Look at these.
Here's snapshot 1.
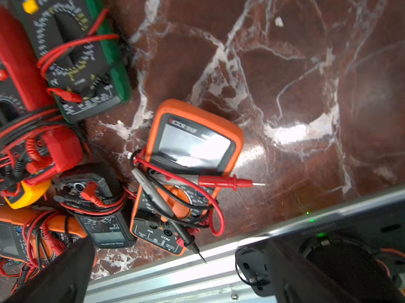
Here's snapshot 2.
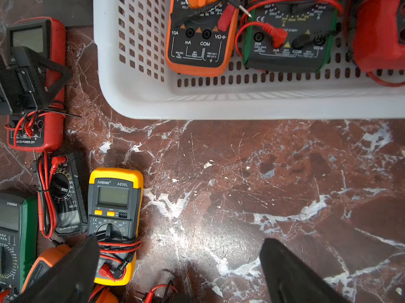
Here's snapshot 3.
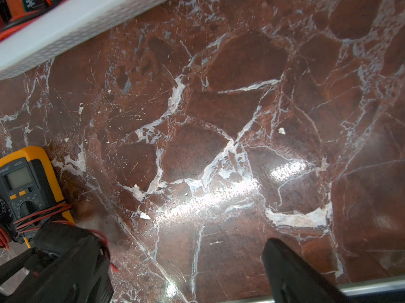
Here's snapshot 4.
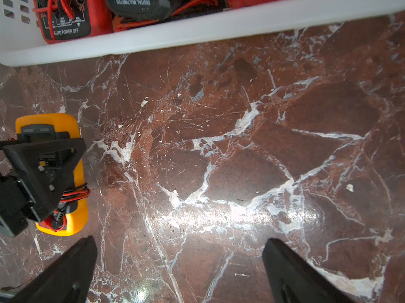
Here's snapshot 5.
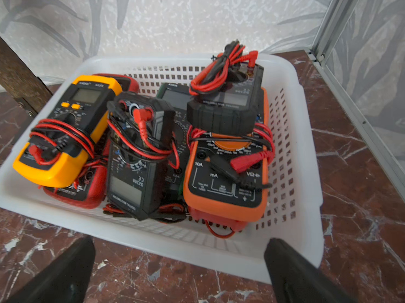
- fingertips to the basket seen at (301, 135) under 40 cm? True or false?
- true
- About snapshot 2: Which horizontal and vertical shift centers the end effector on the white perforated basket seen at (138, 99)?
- 3.9 cm to the left / 4.5 cm up
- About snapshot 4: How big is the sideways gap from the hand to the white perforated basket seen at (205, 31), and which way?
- 1.5 cm to the right
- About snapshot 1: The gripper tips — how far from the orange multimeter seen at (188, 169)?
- ~8.3 cm
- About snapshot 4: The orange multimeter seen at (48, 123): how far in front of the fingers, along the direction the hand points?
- ~13.0 cm
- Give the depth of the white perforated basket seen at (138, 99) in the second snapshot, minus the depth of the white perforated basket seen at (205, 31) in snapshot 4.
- 6.0 cm
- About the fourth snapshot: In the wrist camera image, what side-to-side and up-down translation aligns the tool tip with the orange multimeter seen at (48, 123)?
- 14.8 cm to the left / 1.3 cm up
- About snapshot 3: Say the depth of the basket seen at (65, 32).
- ~10.8 cm
